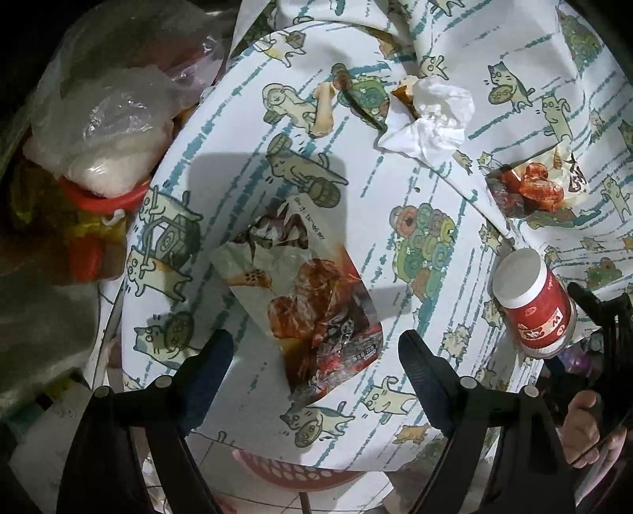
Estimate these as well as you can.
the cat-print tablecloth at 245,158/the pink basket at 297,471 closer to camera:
The cat-print tablecloth
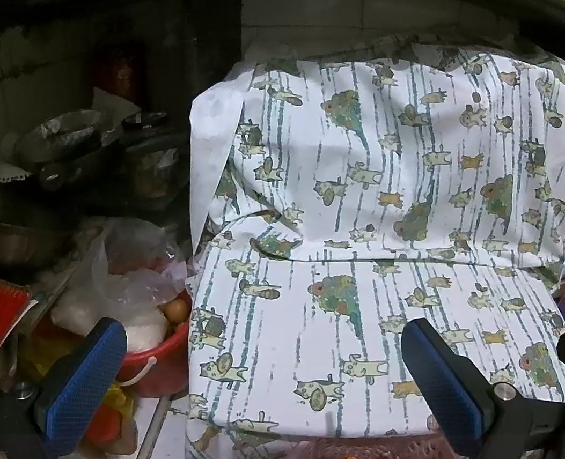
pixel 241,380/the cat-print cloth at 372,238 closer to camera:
Pixel 241,380
